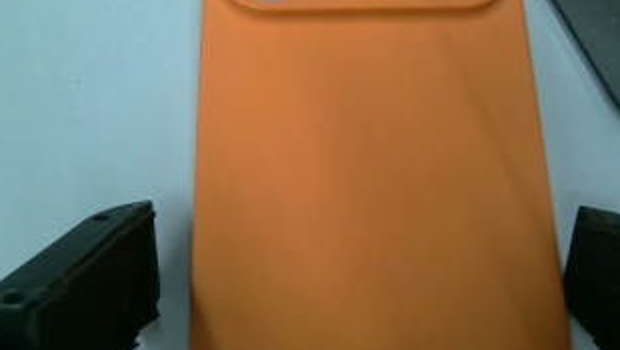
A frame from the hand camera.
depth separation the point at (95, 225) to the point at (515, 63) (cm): 2.3
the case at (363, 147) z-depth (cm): 9.1
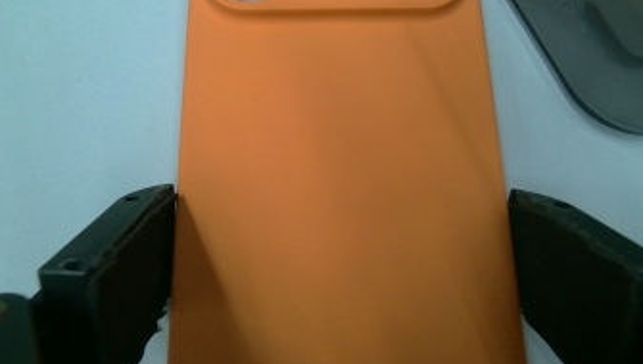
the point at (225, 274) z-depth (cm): 7.7
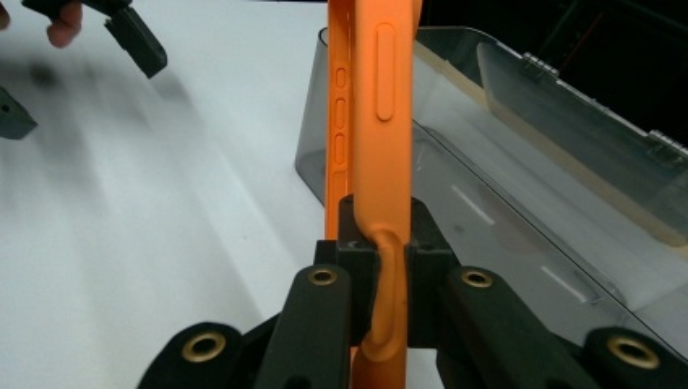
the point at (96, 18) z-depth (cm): 33.9
